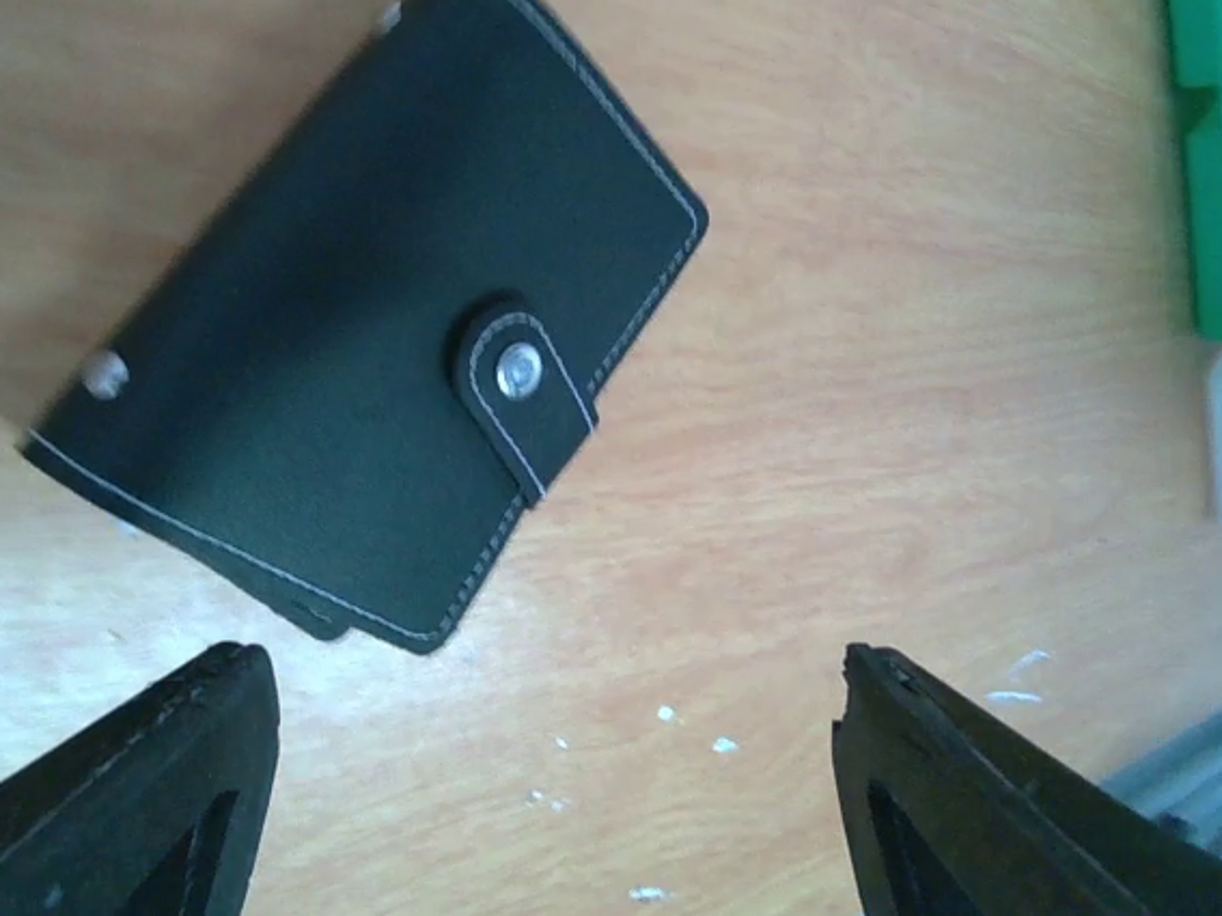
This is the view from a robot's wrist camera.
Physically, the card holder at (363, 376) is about 11 cm in length.
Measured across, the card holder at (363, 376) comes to 8 cm.
